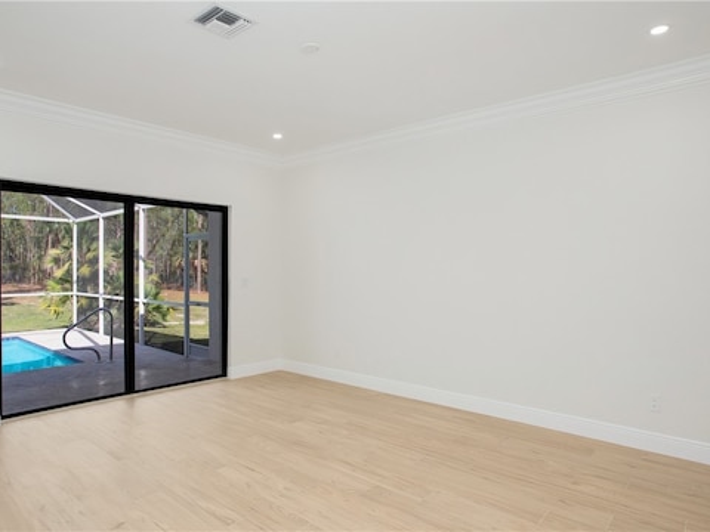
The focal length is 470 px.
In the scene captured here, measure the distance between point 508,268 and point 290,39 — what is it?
2.74 m

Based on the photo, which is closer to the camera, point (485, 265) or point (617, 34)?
point (617, 34)

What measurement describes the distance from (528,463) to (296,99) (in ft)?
11.4

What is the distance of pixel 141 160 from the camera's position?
193 inches

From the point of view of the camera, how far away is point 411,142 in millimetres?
5101

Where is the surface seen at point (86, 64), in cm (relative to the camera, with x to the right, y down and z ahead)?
(-199, -149, 338)

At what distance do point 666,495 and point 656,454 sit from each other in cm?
73

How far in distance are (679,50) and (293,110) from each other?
3.04 m

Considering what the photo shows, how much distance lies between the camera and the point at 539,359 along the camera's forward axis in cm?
425

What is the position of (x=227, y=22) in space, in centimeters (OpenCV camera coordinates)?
(-79, -149, 286)

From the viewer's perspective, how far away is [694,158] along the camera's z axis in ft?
11.7

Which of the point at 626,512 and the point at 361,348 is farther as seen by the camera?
the point at 361,348

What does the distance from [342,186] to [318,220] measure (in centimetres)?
56

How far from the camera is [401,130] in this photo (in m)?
5.12

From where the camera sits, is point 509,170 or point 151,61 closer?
point 151,61

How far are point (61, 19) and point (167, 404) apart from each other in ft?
11.2

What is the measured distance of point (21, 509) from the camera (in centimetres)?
256

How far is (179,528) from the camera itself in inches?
95.7

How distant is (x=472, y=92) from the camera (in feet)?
13.5

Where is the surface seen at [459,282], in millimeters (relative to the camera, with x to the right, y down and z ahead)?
(1029, 169, 4747)

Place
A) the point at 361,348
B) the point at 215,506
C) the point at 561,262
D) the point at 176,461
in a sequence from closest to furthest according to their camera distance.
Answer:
the point at 215,506
the point at 176,461
the point at 561,262
the point at 361,348

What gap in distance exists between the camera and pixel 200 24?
2872mm

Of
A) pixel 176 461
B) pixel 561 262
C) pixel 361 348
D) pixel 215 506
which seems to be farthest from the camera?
pixel 361 348
